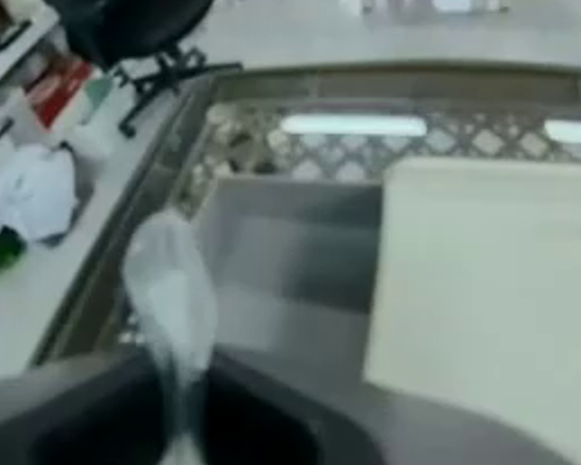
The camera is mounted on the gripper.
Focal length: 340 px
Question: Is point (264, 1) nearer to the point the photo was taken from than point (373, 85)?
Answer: no

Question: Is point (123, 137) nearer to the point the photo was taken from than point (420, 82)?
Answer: no

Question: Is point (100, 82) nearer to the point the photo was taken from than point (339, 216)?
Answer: no

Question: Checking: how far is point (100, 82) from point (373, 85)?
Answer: 155.8 cm

